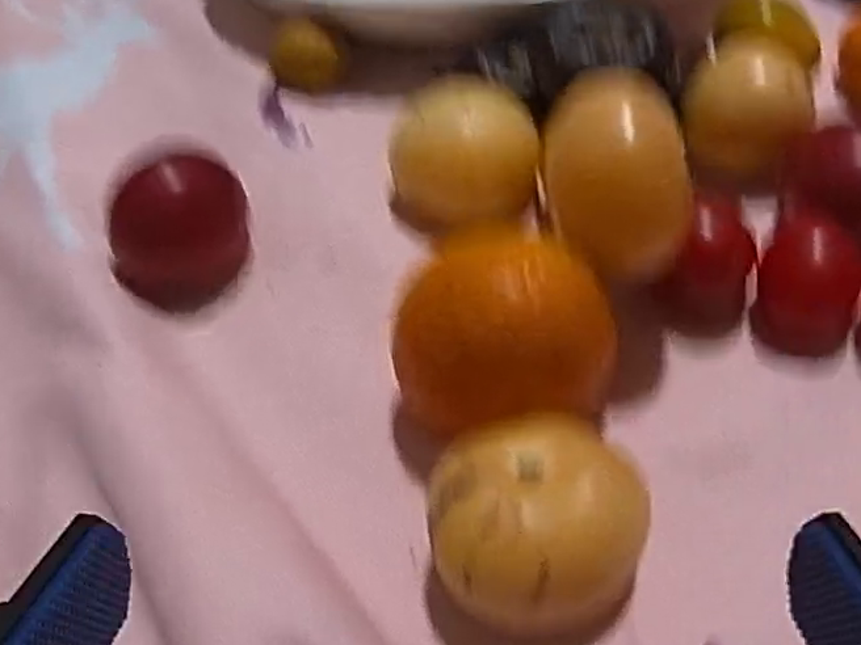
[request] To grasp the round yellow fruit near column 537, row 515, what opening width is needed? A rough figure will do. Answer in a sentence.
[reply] The real-world width of the round yellow fruit near column 537, row 515 is close to 0.04 m.
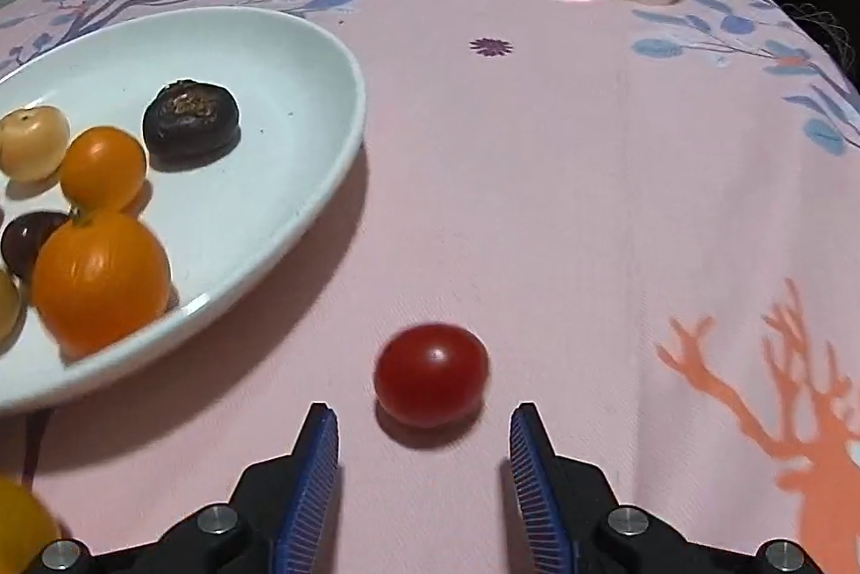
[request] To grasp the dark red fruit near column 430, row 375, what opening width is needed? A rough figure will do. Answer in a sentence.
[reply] The real-world width of the dark red fruit near column 430, row 375 is close to 0.03 m.
